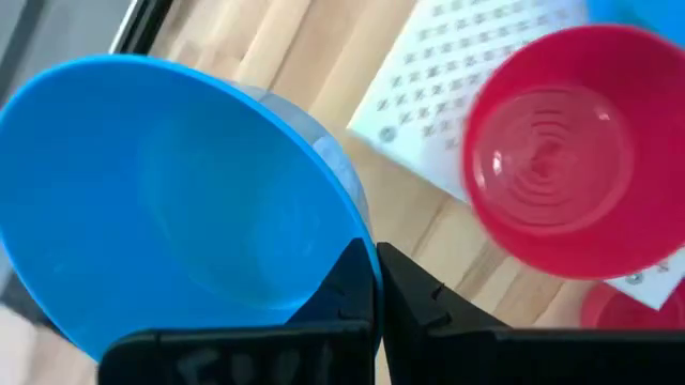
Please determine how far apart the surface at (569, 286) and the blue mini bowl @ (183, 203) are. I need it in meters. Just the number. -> 0.357
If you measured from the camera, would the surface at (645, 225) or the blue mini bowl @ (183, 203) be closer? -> blue mini bowl @ (183, 203)
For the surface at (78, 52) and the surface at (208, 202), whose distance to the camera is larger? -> surface at (78, 52)
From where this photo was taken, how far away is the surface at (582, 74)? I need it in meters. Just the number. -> 0.177
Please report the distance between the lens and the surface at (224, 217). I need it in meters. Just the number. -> 0.148
